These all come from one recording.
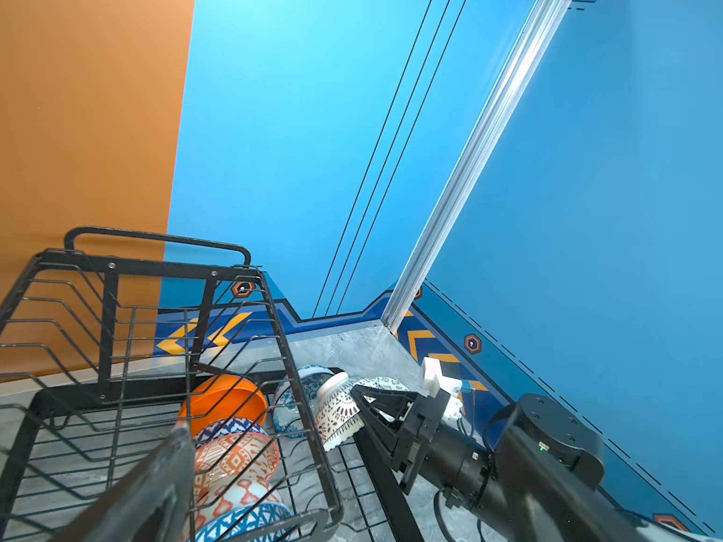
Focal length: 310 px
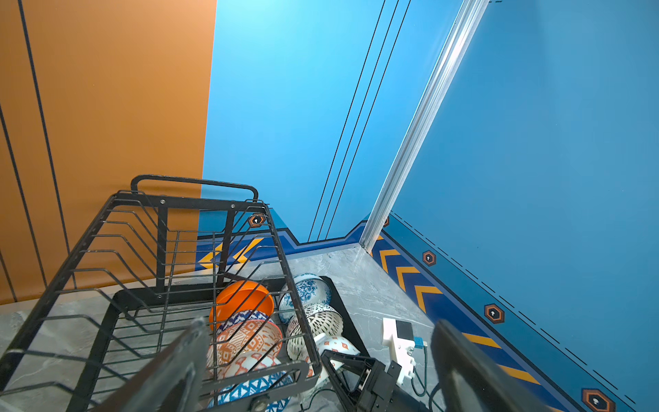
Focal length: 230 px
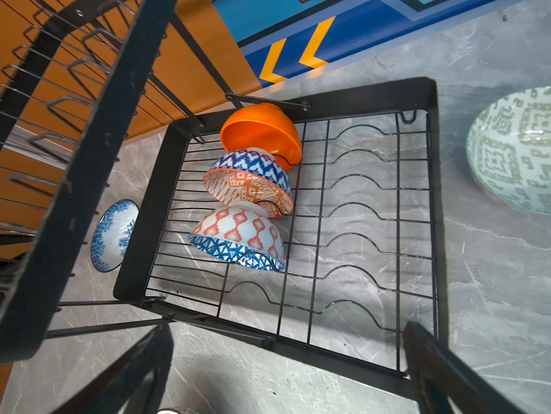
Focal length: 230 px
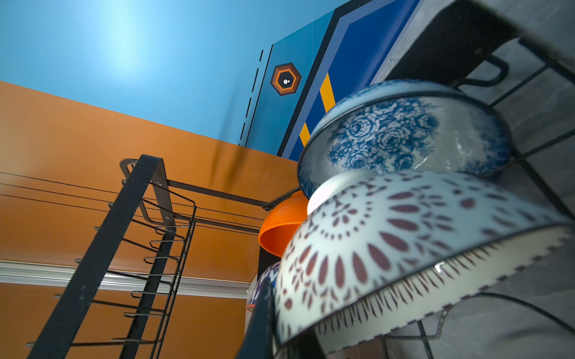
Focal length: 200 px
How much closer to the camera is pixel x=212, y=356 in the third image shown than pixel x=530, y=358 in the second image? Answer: 202 millimetres.
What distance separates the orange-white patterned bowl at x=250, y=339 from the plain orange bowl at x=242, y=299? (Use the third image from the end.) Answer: 88 millimetres.
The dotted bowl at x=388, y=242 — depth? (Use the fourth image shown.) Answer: 50 millimetres.
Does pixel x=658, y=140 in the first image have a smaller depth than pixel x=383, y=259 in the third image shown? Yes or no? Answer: No.
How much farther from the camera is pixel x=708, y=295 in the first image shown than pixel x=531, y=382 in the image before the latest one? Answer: 294 millimetres.
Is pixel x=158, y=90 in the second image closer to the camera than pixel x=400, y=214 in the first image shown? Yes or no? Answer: Yes.
